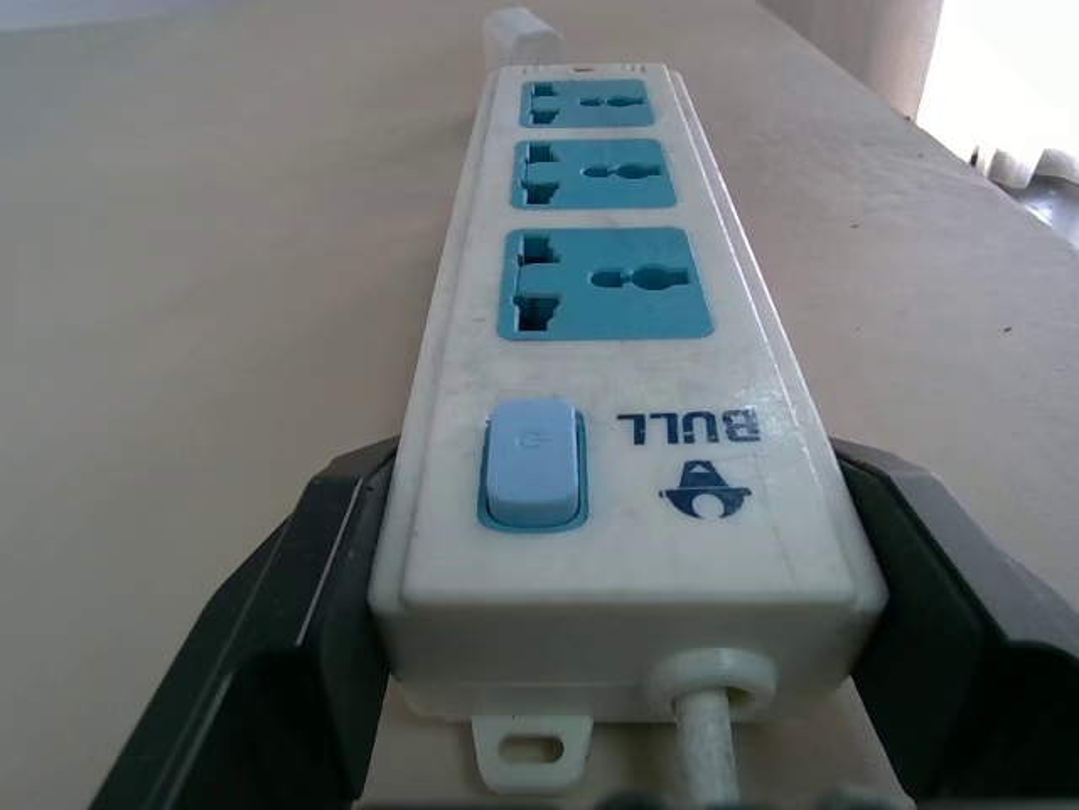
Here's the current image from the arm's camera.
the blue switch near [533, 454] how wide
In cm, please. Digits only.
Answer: 1
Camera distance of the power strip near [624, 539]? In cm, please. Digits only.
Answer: 7
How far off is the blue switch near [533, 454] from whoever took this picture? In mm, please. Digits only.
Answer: 79
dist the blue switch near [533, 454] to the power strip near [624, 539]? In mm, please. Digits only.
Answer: 14
